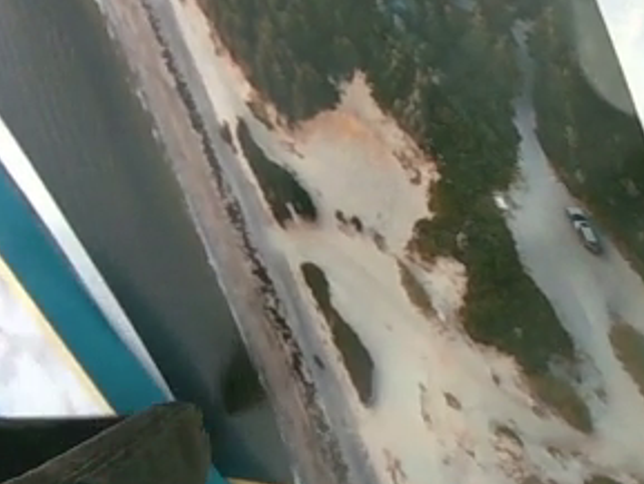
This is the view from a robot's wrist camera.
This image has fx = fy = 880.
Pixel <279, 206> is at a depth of 9.9 inches.
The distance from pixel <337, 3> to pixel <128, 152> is 5.1 inches.
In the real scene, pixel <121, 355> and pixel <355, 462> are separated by 5.4 inches, point to point.
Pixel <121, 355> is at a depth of 15.1 inches.
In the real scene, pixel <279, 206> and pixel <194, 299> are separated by 3.2 inches, point to point.
